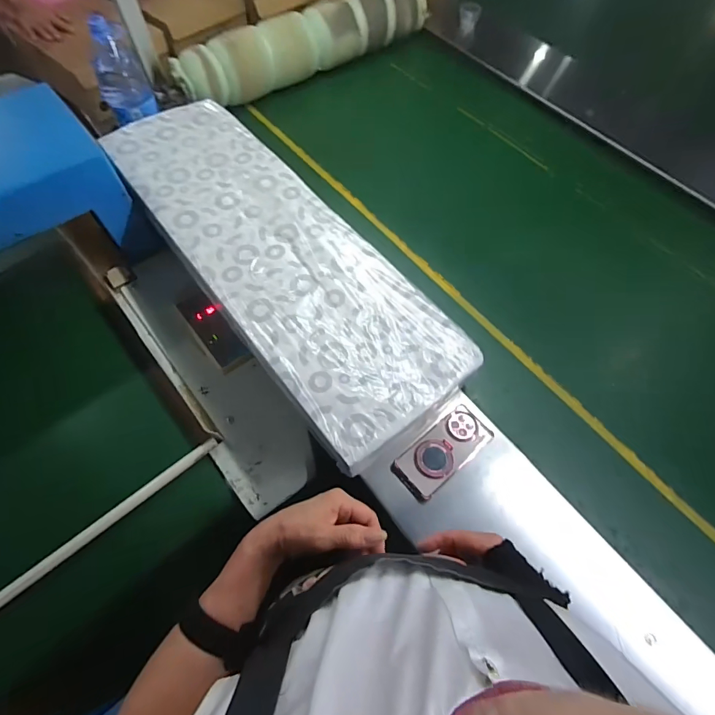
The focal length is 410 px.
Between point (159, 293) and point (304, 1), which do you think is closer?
point (159, 293)

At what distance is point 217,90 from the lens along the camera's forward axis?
103.9 cm

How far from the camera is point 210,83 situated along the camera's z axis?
102.3 cm

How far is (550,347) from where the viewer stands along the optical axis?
62.03 inches

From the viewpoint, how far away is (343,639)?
0.814 feet

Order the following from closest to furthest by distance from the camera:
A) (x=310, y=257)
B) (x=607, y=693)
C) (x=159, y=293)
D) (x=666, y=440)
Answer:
(x=607, y=693), (x=310, y=257), (x=159, y=293), (x=666, y=440)

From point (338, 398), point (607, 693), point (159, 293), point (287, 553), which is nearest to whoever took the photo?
point (607, 693)

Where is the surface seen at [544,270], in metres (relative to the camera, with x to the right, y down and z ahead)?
(0.690, -0.322, 1.510)

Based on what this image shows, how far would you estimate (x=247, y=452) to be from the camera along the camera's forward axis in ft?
2.40

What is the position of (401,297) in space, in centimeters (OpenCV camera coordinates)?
(7.7, -10.3, 71.0)

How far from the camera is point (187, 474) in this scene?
2.458ft

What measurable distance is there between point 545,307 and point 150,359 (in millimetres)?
1372

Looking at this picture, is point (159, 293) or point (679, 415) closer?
point (159, 293)

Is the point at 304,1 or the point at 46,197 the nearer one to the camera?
the point at 46,197

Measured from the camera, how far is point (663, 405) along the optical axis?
1.24 m

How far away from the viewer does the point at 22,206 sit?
73.2 cm

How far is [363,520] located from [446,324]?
0.39 meters

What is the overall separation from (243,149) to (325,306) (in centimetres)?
44.4

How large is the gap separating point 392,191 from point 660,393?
1141 mm

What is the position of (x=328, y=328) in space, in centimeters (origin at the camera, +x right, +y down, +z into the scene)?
(-4.8, -4.8, 67.8)

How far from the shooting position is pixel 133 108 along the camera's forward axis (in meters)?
0.92

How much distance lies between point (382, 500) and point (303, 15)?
4.073ft

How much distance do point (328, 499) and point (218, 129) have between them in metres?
0.85
